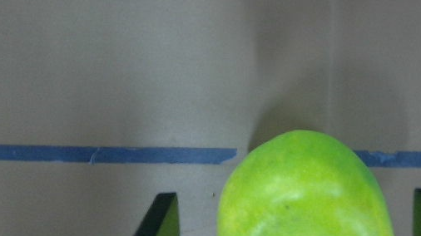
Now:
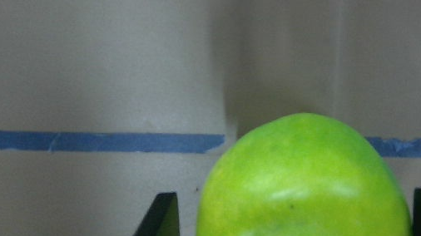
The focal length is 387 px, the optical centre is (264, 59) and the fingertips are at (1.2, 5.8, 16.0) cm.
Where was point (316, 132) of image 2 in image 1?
[304, 146]
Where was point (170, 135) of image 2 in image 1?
[191, 148]
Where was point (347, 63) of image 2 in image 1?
[338, 89]
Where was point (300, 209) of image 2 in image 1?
[293, 208]
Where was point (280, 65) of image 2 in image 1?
[283, 90]
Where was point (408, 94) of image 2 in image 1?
[389, 114]
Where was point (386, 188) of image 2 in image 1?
[360, 188]
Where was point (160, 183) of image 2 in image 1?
[183, 189]
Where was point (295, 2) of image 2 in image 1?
[295, 40]
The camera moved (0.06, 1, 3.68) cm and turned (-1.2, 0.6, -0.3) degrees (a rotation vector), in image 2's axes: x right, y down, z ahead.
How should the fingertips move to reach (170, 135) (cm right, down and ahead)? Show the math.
Same point in image 1: (191, 148)
Lens distortion: small
Without the rotation = (191, 148) rotated by (1.2, -0.6, 0.3) degrees = (187, 139)
Parallax in x = 187 − 170 = 17 px
Pixels from centre = 187 − 264 = -77 px
Depth = (focal length × move right − pixels from centre × move ahead) ÷ parallax = (387 × 0.06 − (-77) × 3.68) ÷ 17 = (23.22 − (-283.36)) ÷ 17 = 306.58 ÷ 17 = 18.0 cm
Right of the camera = (x − centre x) × depth ÷ focal length = (170 − 264) × 18.0 ÷ 387 = -4.4 cm
Down from the camera = (y − centre y) × depth ÷ focal length = (135 − 59) × 18.0 ÷ 387 = 3.5 cm
From the fingertips = (right, down, depth) − fingertips = (-4.4, 3.5, 18.0) − (1.2, 5.8, 16.0) = (-5.6, -2.3, 2.0) cm
Between the fingers? no
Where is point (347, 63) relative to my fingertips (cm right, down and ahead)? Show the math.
Same point in image 1: (338, 89)
Lens distortion: small
Without the rotation = (338, 89) rotated by (1.2, -0.6, 0.3) degrees = (334, 81)
Parallax in y = 81 − 63 = 18 px
Pixels from centre = 81 − 59 = 22 px
Depth = (focal length × move down − pixels from centre × move ahead) ÷ parallax = (387 × 1 − 22 × 3.68) ÷ 18 = (387 − 80.96) ÷ 18 = 306.04 ÷ 18 = 17.0 cm
Right of the camera = (x − centre x) × depth ÷ focal length = (347 − 264) × 17.0 ÷ 387 = 3.6 cm
Down from the camera = (y − centre y) × depth ÷ focal length = (63 − 59) × 17.0 ÷ 387 = 0.2 cm
From the fingertips = (right, down, depth) − fingertips = (3.6, 0.2, 17.0) − (1.2, 5.8, 16.0) = (2.4, -5.6, 1.0) cm
Between the fingers? no
